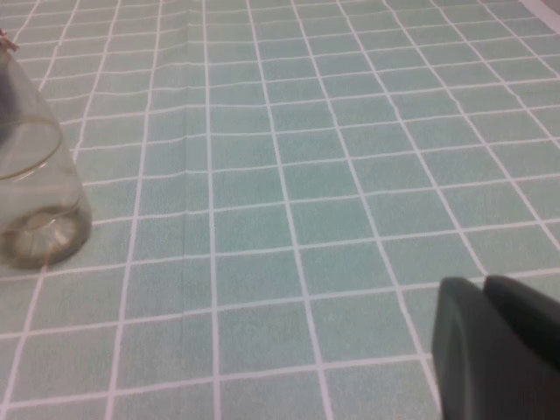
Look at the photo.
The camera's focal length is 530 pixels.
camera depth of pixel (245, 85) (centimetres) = 50
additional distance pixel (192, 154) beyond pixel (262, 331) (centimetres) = 13
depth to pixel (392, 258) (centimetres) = 33
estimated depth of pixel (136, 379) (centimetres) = 27
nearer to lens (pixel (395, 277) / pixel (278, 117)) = pixel (395, 277)
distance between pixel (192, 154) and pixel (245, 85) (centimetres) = 12
